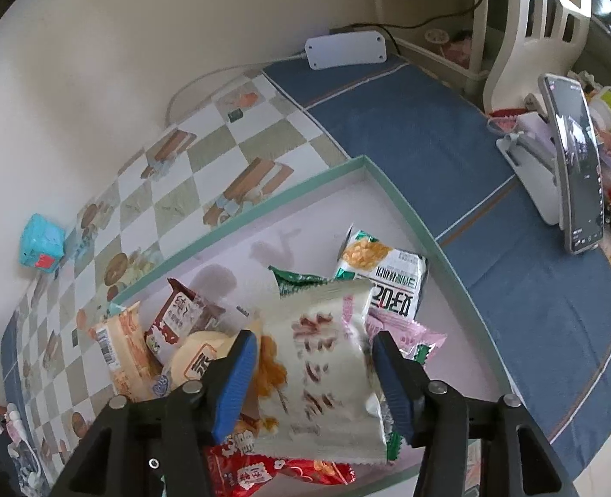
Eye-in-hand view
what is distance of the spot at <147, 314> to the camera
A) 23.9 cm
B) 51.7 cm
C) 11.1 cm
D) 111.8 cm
A)
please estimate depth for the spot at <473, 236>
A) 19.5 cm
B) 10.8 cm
A)
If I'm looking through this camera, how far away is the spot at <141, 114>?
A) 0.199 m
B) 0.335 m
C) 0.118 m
B)
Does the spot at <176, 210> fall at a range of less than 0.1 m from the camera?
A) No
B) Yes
A)
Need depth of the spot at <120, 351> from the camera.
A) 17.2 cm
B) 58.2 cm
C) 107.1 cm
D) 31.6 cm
A)
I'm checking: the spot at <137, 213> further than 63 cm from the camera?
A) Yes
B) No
B)
